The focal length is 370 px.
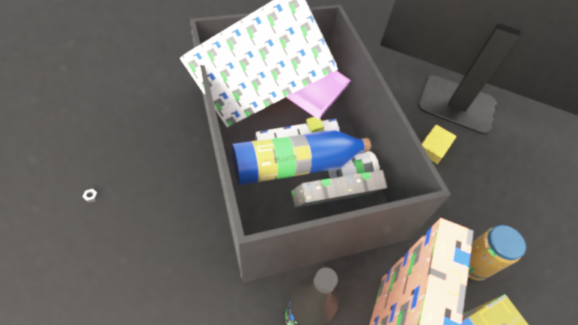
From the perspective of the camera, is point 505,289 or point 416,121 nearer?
point 505,289

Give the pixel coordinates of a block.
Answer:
(314, 125)

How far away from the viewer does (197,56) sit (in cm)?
81.1

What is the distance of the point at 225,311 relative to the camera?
0.739 meters

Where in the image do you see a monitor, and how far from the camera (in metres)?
[512, 41], 0.889 metres

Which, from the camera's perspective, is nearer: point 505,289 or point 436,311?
point 436,311

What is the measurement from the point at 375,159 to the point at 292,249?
1.067 ft

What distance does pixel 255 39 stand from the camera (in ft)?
2.587

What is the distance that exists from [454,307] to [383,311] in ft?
0.712

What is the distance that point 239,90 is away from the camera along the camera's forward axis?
844mm

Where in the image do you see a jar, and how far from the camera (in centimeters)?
[495, 251], 71.3 centimeters

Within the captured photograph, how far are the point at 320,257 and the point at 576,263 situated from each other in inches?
24.40

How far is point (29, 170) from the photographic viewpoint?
885 mm

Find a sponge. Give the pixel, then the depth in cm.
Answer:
(437, 143), 98.2 cm

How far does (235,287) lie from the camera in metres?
0.768

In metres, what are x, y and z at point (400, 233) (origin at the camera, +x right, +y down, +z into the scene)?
(0.246, 0.155, 0.797)

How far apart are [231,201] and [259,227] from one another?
0.228 meters

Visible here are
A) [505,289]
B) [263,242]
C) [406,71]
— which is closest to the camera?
[263,242]

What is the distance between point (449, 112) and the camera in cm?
108.9

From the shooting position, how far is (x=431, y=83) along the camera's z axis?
115.5 cm

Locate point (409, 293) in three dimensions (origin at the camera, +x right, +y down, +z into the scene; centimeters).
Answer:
(18.6, 20.1, 55.7)
